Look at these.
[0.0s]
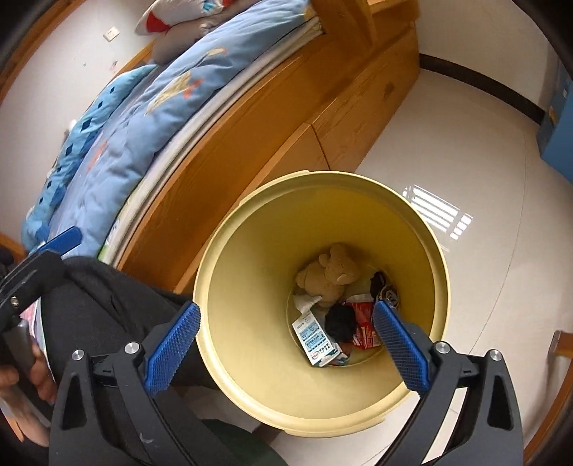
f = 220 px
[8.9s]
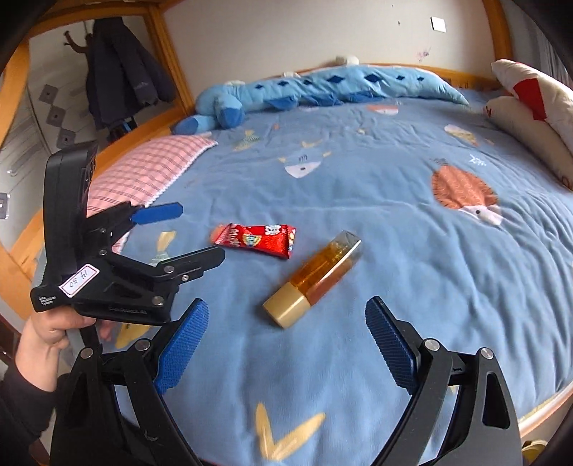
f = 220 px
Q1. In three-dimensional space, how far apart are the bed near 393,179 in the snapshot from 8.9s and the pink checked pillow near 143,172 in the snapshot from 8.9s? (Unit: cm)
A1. 62.2 centimetres

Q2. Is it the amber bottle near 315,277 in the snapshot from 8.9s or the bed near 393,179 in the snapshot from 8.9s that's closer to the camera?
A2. the amber bottle

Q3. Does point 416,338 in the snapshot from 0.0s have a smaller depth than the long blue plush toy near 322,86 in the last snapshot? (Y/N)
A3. Y

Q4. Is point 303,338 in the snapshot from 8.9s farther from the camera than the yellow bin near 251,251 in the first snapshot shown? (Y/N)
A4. N

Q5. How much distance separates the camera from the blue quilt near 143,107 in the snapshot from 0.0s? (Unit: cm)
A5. 30.6 centimetres

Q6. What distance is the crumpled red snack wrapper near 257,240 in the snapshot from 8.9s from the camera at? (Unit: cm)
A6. 27.7 centimetres

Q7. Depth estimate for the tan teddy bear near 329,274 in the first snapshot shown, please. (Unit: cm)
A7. 39.2 centimetres

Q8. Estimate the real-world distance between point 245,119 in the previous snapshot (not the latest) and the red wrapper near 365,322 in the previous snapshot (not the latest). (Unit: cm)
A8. 39.8 centimetres

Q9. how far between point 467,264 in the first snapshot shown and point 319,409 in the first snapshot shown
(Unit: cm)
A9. 41.9 centimetres

